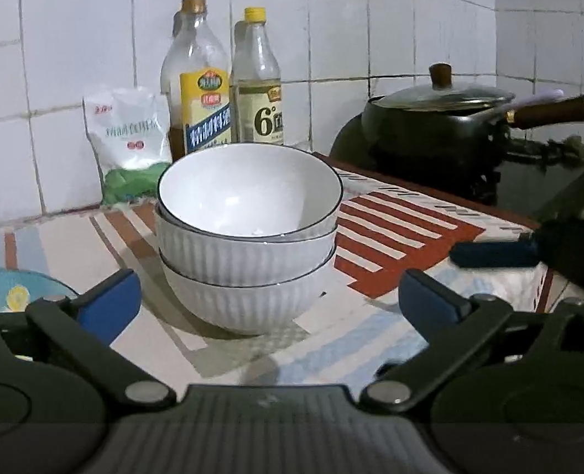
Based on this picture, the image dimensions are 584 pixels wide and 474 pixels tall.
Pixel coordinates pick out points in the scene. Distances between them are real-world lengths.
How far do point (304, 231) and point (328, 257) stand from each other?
3.5 centimetres

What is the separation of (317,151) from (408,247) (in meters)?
0.382

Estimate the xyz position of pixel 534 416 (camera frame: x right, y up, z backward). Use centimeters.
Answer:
(3.8, -3.0, -5.3)

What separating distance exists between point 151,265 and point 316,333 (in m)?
0.169

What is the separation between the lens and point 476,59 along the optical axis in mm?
981

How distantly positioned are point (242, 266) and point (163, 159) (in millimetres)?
335

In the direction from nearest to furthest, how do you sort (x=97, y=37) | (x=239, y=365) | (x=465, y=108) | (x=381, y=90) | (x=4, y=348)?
(x=4, y=348), (x=239, y=365), (x=97, y=37), (x=465, y=108), (x=381, y=90)

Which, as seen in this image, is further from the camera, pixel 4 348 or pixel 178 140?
pixel 178 140

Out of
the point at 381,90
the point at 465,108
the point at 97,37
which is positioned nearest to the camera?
the point at 97,37

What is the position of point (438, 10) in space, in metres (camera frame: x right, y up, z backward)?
(0.358, 0.519, -0.823)

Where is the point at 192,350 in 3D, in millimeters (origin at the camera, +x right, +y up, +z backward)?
(-63, -76, -258)

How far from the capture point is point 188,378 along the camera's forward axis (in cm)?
23.3

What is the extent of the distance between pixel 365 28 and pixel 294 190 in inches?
21.68

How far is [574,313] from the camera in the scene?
0.082 meters

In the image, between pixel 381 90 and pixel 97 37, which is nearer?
pixel 97 37

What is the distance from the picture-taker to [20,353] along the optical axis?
81 mm

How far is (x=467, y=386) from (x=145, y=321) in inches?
10.27

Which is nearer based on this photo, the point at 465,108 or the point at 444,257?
the point at 444,257

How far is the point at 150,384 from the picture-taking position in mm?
63

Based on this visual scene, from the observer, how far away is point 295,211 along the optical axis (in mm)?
304

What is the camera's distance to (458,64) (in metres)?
0.930

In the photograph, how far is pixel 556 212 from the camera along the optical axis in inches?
24.33

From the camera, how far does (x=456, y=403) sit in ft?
0.195
